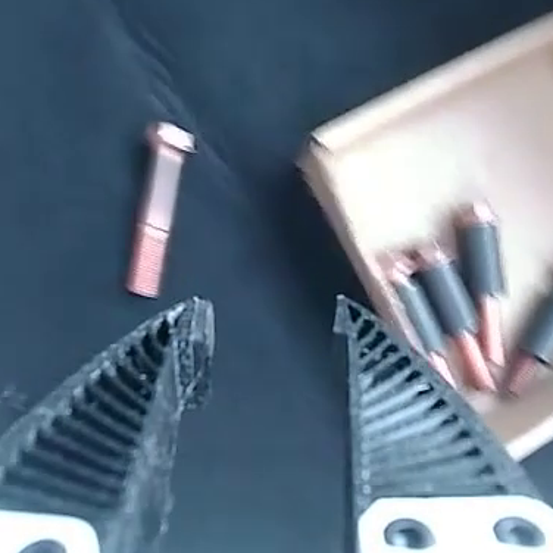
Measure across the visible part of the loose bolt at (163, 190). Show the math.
Real span ≈ 8.1 cm
Opposite edges: (149, 296), (172, 124)
Span in pixels = √((172 - 149)² + (296 - 124)²) = 174 px
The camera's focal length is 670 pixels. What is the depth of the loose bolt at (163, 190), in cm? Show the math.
Distance from the camera = focal length · real span / span in pixels = 670 · 8.1 / 174 = 31.2 cm
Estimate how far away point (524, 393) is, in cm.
31.4
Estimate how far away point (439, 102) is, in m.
0.318
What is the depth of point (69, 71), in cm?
31.4
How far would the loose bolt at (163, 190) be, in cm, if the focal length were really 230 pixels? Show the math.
Distance from the camera = focal length · real span / span in pixels = 230 · 8.1 / 174 = 10.7 cm
